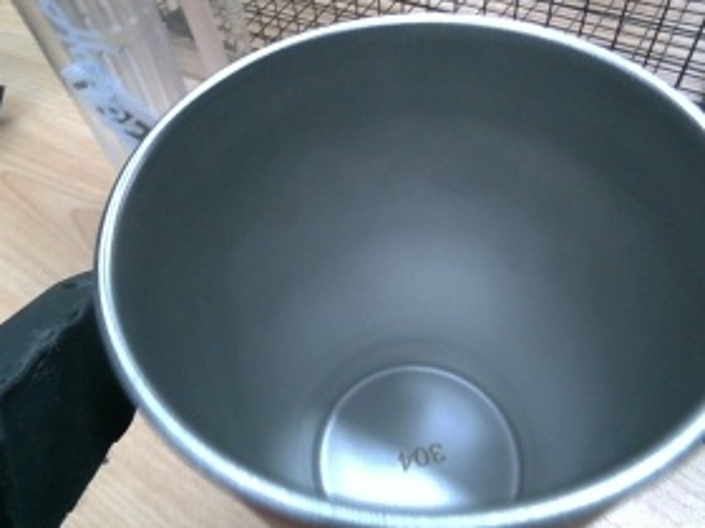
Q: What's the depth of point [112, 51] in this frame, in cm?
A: 17.2 cm
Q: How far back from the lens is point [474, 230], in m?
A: 0.110 m
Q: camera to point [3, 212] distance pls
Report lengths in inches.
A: 10.6 in
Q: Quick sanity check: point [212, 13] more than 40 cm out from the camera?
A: Nope
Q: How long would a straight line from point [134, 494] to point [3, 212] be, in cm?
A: 16.8 cm
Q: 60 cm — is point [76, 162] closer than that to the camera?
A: Yep
